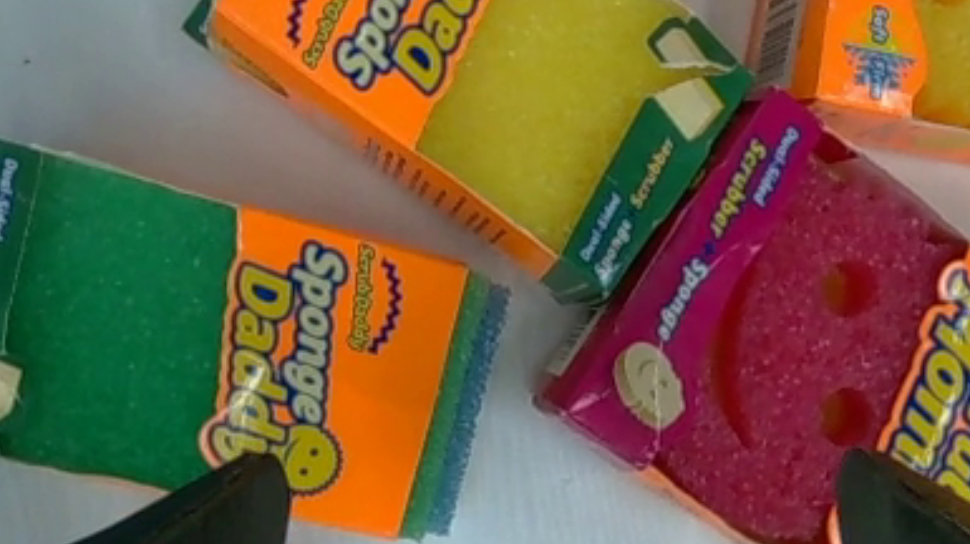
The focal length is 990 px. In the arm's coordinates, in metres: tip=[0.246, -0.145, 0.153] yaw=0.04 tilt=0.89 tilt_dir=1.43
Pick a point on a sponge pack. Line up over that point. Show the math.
Sponge pack: pixel (122, 326)
Where the gripper would land: (474, 426)
Offset right in the image ≈ -0.083 m
Offset up in the image ≈ 0.025 m
Image right, in the arm's axes = (cos(yaw), sin(yaw)) = (cos(0.04), sin(0.04)) = (0.999, 0.040)
Image up, in the arm's axes = (-sin(yaw), cos(yaw)) = (-0.040, 0.999)
Move = offset right · image right + offset up · image up = -0.083 · (0.999, 0.040) + 0.025 · (-0.040, 0.999) = (-0.084, 0.022) m
New position = tip + move = (0.246, -0.145) + (-0.084, 0.022) = (0.162, -0.123) m
Distance to move = √((-0.084)² + 0.022²) = 0.087 m
Lined up before the move (within 0.02 m)? 0.087 ≥ 0.02, so no
